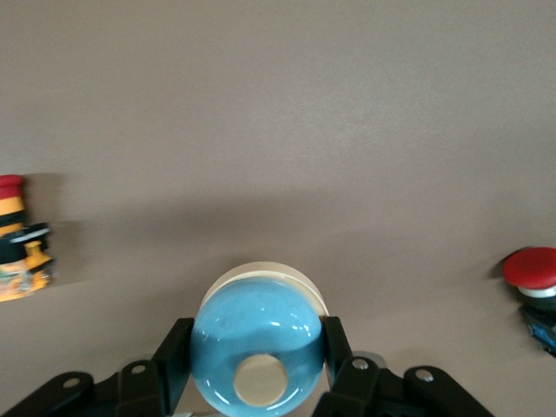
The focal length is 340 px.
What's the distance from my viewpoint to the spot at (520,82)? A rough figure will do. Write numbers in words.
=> twenty-two centimetres
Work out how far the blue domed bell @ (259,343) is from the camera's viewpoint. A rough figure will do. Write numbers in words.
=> thirteen centimetres
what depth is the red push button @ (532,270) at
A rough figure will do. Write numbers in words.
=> twenty-one centimetres
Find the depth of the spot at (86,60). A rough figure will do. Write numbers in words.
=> twenty-two centimetres
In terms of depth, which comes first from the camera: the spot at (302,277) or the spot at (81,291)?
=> the spot at (302,277)
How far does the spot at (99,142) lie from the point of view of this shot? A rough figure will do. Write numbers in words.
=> twenty-two centimetres
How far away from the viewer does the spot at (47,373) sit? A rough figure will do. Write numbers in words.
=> twenty-four centimetres
